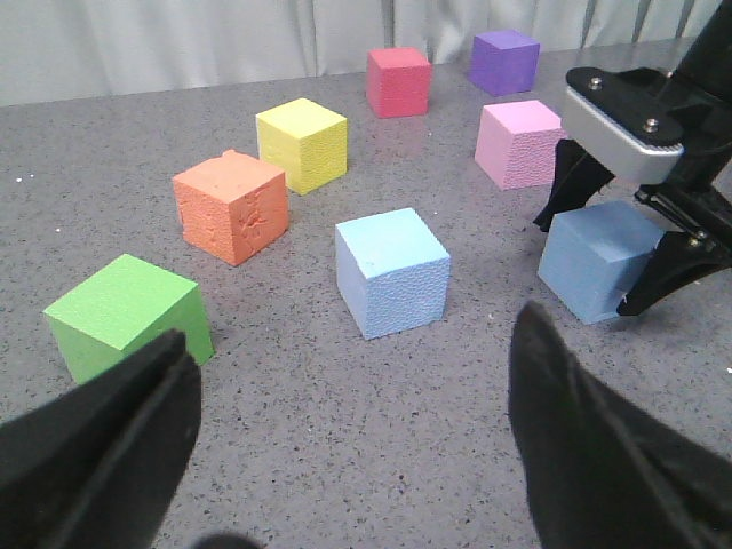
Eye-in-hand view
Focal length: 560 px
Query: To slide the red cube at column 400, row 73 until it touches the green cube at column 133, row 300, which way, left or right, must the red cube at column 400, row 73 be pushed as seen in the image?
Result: Left.
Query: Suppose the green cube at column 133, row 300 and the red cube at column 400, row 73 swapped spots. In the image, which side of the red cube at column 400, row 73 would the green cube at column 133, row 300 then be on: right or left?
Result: Right.
